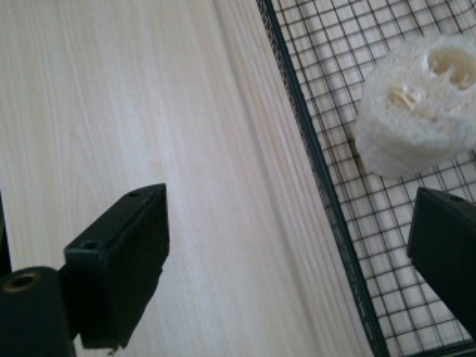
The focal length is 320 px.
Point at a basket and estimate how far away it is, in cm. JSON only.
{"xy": [330, 34], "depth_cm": 24.7}
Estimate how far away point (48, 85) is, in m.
0.271
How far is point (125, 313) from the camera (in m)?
0.070
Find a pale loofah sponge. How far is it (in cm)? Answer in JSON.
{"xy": [432, 107], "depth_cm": 14.7}
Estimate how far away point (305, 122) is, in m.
0.155
